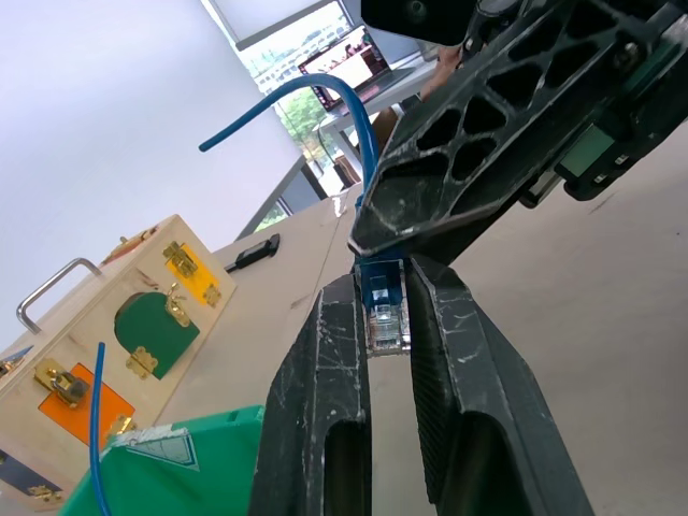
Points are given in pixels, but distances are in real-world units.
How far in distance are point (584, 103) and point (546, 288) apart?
203 mm

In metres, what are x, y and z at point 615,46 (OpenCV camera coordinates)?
(0.057, -0.045, 0.088)

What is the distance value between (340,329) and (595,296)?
0.749ft

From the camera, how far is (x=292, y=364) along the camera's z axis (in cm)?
6.7

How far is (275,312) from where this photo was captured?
1.536 ft

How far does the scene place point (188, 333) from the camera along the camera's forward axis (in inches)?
18.94

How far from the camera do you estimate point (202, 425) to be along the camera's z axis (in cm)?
22.3

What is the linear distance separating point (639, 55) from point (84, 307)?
43.5 centimetres

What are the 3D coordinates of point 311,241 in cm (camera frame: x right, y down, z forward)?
(-4.5, -2.4, 58.6)

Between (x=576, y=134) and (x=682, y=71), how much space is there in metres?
0.027

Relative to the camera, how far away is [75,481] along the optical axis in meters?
0.336

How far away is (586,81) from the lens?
0.089 m

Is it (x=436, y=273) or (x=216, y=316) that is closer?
(x=436, y=273)

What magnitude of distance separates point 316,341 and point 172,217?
1.648 feet

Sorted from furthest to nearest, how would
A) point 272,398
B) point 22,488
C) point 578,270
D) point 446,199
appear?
point 22,488, point 578,270, point 446,199, point 272,398

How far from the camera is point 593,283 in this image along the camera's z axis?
0.827 feet

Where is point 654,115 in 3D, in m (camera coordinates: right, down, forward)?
(0.074, -0.034, 0.100)

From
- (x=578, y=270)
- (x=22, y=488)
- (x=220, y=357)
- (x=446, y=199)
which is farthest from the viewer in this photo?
(x=220, y=357)

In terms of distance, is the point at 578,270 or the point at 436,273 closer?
the point at 436,273

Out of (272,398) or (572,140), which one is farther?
(572,140)

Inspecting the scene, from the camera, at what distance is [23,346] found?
38.9cm

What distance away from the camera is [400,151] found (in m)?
0.092
